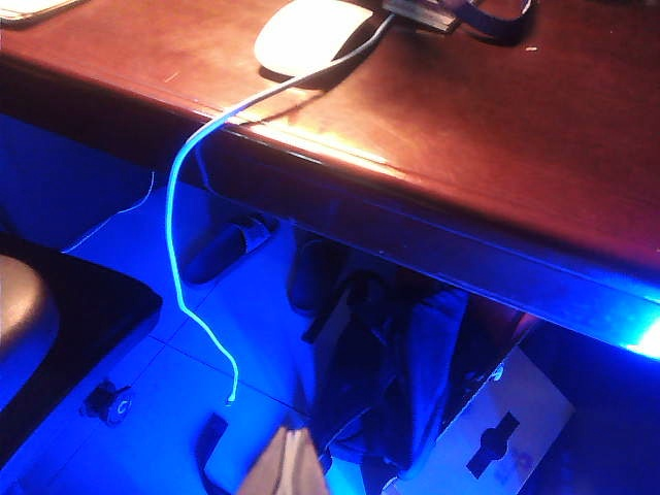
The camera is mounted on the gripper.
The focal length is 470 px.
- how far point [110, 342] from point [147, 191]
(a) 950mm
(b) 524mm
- (a)
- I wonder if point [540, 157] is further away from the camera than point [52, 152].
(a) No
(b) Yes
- (a)
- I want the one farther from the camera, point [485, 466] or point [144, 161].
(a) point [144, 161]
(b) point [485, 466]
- (b)
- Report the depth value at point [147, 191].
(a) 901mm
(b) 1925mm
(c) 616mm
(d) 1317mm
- (d)
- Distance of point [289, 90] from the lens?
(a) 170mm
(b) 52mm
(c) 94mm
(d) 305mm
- (d)
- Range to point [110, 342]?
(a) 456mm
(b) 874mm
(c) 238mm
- (a)
